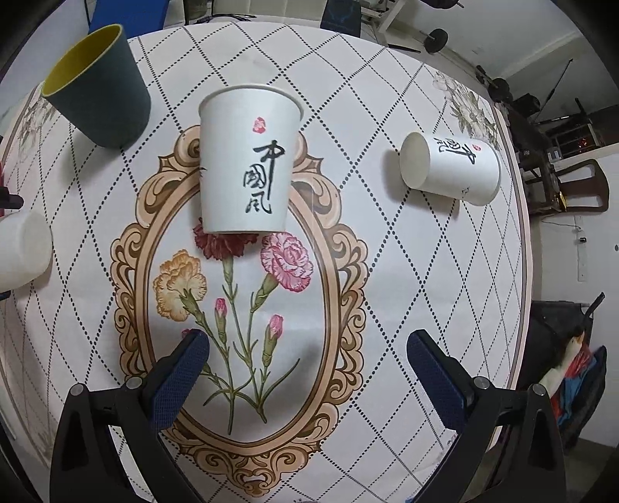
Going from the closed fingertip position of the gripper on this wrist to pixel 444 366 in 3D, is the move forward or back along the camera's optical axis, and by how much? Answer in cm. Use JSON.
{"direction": "back", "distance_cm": 5.4}

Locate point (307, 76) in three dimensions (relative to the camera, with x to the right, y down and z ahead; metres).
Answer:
(0.000, -0.191, 0.191)

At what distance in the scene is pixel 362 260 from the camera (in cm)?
19.5

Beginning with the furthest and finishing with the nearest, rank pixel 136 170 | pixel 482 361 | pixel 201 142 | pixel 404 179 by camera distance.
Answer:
pixel 482 361 → pixel 404 179 → pixel 136 170 → pixel 201 142

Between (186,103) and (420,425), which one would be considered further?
(420,425)

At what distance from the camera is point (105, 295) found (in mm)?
145

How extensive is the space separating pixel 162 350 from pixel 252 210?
135 millimetres

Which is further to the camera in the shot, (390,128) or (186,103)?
(390,128)

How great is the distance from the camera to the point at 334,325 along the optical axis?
0.189 metres

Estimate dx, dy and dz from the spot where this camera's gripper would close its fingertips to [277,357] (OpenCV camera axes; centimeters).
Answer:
(-2.4, 3.9, 4.8)

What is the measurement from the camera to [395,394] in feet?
0.661

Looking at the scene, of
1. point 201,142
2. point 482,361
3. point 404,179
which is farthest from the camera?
point 482,361

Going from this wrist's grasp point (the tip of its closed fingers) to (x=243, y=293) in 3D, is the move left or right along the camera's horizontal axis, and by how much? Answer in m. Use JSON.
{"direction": "left", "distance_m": 0.049}

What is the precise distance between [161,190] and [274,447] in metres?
0.247

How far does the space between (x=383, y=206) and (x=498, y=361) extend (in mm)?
298

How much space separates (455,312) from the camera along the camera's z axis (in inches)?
8.71

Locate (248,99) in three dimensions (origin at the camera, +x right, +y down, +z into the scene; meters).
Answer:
(-0.034, -0.093, 0.110)

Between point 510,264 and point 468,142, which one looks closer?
point 468,142

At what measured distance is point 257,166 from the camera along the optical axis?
12.0cm

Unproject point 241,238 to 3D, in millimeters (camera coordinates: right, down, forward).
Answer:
(-50, -18, 176)

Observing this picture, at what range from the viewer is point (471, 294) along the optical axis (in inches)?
8.98

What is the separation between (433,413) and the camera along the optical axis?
21.4 centimetres

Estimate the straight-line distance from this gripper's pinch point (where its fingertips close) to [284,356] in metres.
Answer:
0.065

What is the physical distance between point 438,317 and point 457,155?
157mm

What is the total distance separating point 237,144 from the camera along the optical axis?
4.53 inches

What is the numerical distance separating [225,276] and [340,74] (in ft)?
0.783

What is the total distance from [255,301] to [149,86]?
24.6 cm
